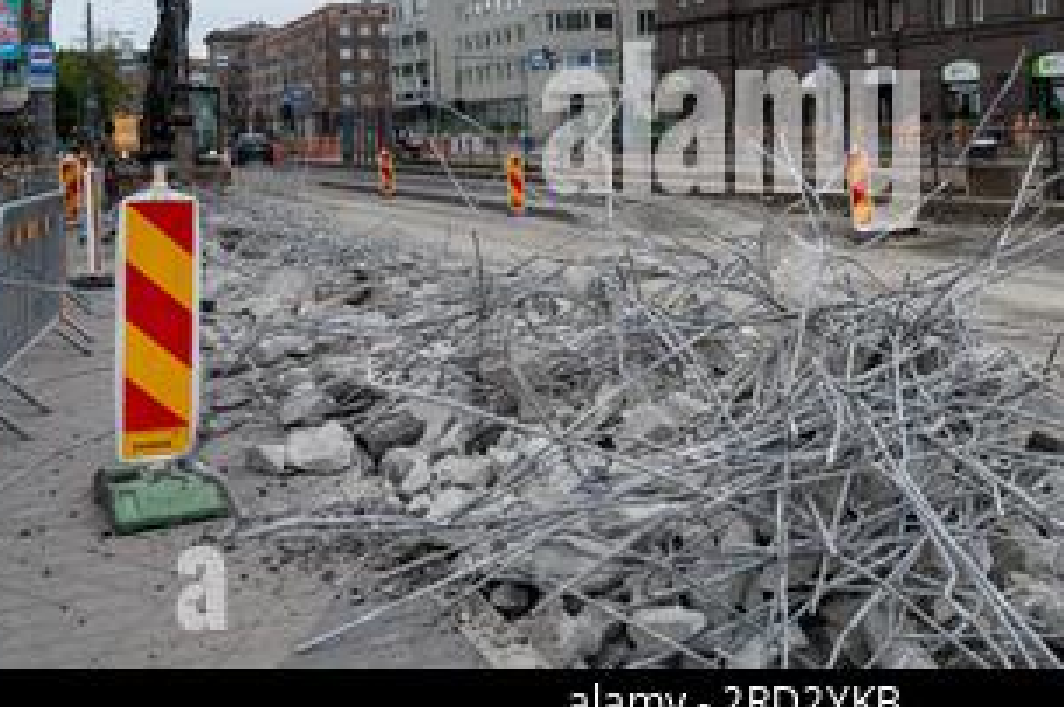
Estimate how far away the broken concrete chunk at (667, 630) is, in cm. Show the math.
Edge pixels: (627, 631), (708, 626)
Real span ≈ 22.1 cm
Span in the image = √((708 − 627)² + (631 − 626)²) = 81 px
Focal length ≈ 1360 px
Depth = focal length × real span ÷ span in the image = 1360 × 22.1 ÷ 81 = 371.1 cm
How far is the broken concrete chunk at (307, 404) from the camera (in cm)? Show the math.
Edge pixels: (277, 413), (337, 404)
Real span ≈ 30.0 cm
Span in the image = √((337 − 277)² + (413 − 404)²) = 61 px
Depth = focal length × real span ÷ span in the image = 1360 × 30.0 ÷ 61 = 668.9 cm
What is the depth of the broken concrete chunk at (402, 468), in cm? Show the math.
Edge pixels: (379, 471), (433, 471)
Real span ≈ 21.4 cm
Span in the image = 433 − 379 = 54 px
Depth = focal length × real span ÷ span in the image = 1360 × 21.4 ÷ 54 = 539.0 cm
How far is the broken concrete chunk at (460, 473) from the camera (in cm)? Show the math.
Edge pixels: (435, 472), (493, 471)
Real span ≈ 22.8 cm
Span in the image = √((493 − 435)² + (472 − 471)²) = 58 px
Depth = focal length × real span ÷ span in the image = 1360 × 22.8 ÷ 58 = 534.6 cm
